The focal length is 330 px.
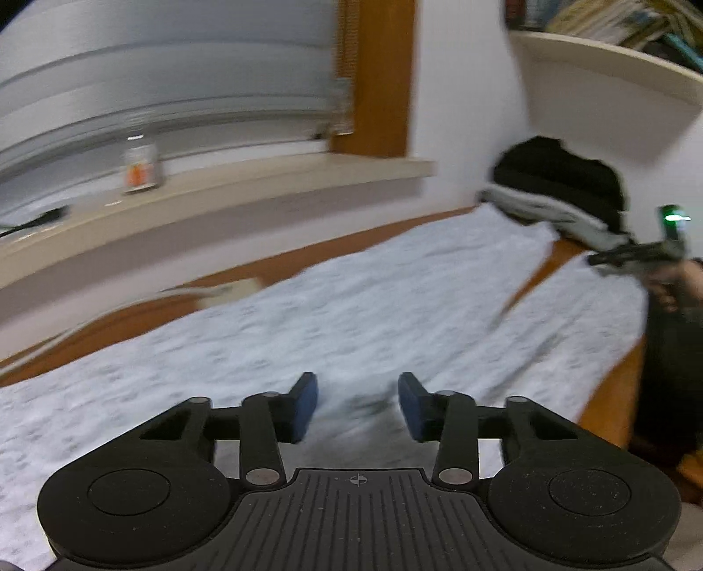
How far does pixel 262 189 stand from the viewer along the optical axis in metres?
0.32

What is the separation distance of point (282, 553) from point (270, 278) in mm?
334

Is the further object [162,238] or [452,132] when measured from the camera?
[452,132]

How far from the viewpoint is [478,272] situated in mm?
387

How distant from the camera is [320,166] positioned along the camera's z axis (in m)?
0.37

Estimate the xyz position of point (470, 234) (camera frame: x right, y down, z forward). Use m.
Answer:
(0.175, -0.099, 0.495)

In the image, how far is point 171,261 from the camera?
314mm

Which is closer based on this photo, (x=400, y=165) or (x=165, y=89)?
(x=165, y=89)

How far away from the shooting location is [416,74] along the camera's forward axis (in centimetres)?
43.5

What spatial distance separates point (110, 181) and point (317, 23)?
0.35 m

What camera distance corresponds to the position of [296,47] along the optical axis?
13.92 inches

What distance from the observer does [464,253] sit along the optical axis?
429 mm

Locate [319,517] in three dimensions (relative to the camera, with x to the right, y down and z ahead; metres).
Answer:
(-0.007, 0.039, 0.049)

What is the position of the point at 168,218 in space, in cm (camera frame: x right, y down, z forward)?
(-17.4, -7.2, 25.8)

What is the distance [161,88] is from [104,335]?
275mm

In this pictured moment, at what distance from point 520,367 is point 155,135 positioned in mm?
440

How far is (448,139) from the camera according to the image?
555 mm

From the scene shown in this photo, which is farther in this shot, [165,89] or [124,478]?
[165,89]

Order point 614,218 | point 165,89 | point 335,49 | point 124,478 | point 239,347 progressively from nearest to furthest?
1. point 124,478
2. point 239,347
3. point 165,89
4. point 335,49
5. point 614,218

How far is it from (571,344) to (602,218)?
0.47 m

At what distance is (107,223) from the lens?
0.21 meters

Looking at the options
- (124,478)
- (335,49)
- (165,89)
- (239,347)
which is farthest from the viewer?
(335,49)

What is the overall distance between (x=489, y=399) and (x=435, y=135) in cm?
48.9
